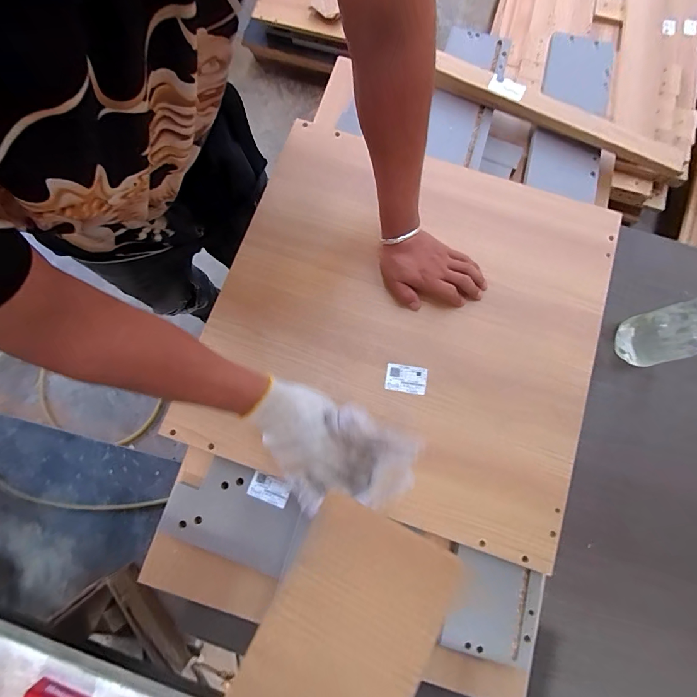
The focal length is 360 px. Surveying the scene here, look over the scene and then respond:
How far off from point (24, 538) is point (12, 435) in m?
0.315

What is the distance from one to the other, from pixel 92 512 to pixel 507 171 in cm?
144.8

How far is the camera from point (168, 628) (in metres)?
0.957

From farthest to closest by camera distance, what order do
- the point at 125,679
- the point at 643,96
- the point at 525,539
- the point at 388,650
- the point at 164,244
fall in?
1. the point at 643,96
2. the point at 164,244
3. the point at 525,539
4. the point at 125,679
5. the point at 388,650

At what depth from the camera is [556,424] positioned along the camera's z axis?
51.9cm

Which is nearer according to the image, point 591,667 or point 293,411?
point 293,411

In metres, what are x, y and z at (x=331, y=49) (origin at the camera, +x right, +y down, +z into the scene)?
(-0.061, -1.101, 1.308)

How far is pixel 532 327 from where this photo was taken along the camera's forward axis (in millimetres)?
557

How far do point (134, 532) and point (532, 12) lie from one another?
2.063 m

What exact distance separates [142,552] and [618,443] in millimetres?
1244

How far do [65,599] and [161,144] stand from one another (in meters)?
1.276

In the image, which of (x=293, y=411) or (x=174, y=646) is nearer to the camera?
(x=293, y=411)

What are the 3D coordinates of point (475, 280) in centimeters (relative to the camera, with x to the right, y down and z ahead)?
(19.2, -10.3, 53.6)

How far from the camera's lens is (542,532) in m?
0.489

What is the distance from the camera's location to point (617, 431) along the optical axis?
1.917 feet

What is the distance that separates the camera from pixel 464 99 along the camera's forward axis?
0.641 m

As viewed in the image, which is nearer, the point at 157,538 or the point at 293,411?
the point at 293,411

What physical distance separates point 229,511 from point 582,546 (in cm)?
54.2

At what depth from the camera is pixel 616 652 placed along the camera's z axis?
523mm

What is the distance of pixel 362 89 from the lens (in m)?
0.380

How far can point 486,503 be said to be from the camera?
49.2 cm

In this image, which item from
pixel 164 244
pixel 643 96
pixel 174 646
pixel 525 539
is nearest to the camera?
pixel 525 539

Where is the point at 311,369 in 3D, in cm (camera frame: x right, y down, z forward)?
(-5.6, 3.1, 53.0)
